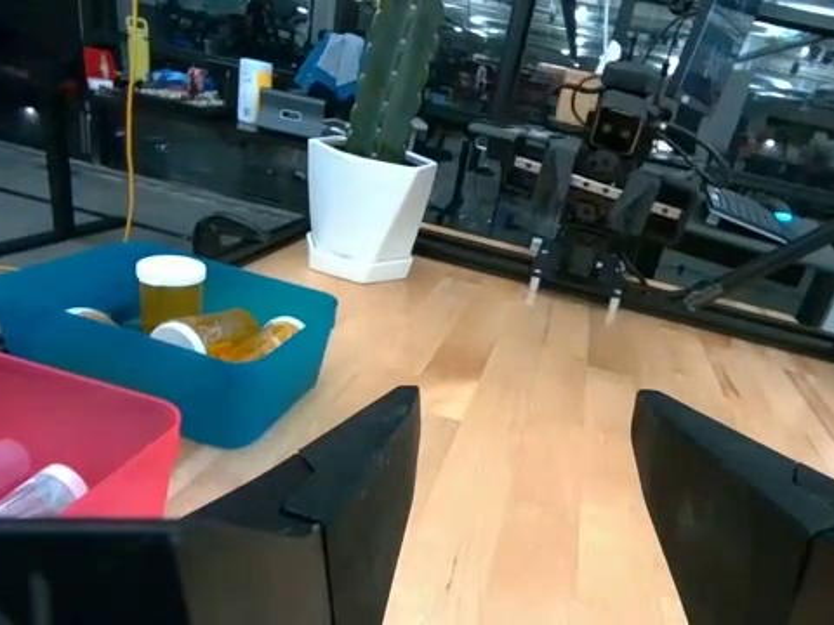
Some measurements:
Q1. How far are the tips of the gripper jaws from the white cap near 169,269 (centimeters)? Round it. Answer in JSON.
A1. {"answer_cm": 40}

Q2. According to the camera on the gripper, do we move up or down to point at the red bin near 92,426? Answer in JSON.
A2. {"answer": "down"}

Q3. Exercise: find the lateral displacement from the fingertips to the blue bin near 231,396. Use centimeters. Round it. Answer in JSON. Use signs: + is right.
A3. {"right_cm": -16}

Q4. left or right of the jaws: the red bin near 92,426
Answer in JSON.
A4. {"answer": "left"}

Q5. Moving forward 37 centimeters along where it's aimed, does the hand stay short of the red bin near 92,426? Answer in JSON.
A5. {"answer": false}

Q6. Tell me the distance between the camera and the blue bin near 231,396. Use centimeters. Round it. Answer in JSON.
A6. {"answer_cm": 34}

